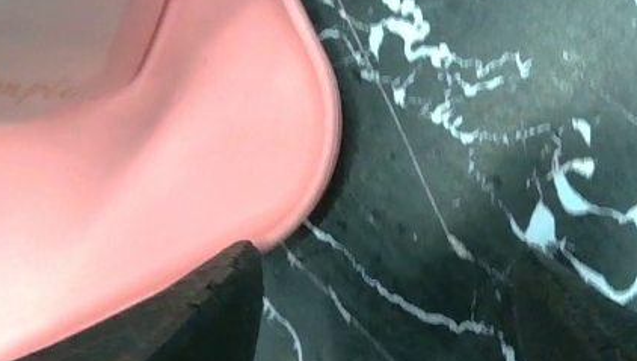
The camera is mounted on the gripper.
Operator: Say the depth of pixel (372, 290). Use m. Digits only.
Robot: 0.161
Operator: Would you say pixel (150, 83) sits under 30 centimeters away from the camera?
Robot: Yep.
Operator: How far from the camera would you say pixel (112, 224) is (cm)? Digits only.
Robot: 18.4
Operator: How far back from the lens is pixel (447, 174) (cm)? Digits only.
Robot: 15.3
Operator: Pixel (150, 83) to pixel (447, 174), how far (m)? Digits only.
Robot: 0.082
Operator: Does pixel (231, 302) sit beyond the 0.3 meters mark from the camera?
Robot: Nope.
